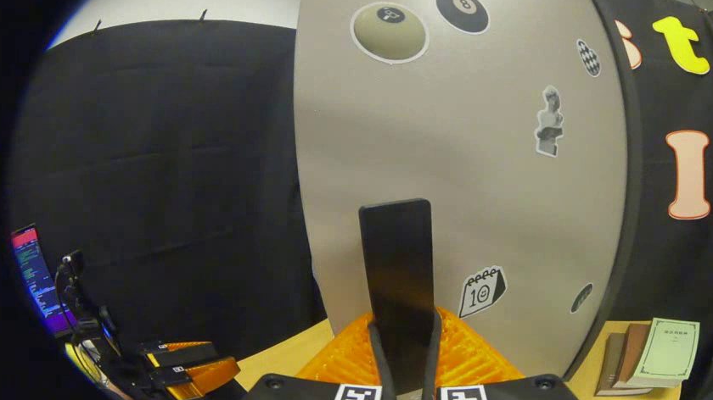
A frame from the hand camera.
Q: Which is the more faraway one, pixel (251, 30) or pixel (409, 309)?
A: Pixel (251, 30).
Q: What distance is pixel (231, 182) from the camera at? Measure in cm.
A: 103 centimeters.
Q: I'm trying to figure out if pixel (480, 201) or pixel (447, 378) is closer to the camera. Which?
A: Pixel (447, 378).
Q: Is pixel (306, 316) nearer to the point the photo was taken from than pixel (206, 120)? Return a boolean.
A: False
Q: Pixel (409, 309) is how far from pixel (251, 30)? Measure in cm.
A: 135 centimeters.
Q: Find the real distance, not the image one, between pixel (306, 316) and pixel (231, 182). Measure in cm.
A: 81 centimeters.
